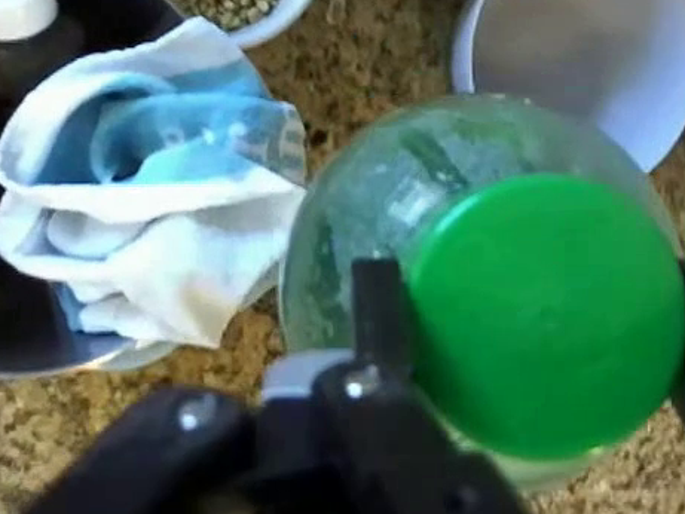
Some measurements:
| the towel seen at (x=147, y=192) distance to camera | 46.7 centimeters |
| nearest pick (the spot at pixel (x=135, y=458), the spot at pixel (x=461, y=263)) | the spot at pixel (x=135, y=458) |
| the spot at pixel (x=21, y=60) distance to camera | 49.9 centimeters |
